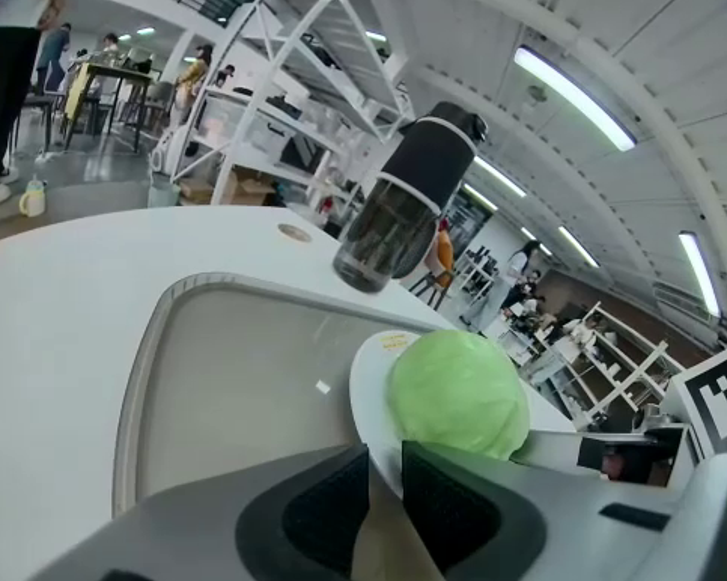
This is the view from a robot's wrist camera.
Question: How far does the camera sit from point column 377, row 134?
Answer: 246.2 centimetres

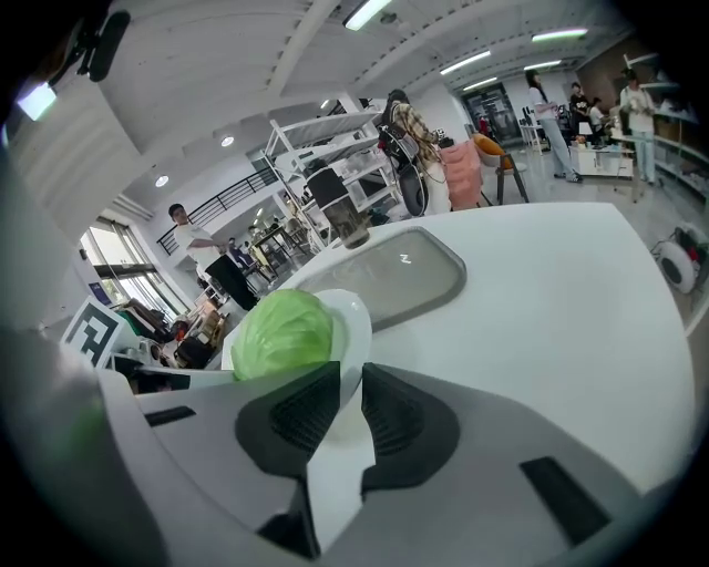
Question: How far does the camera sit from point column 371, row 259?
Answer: 35.2 centimetres

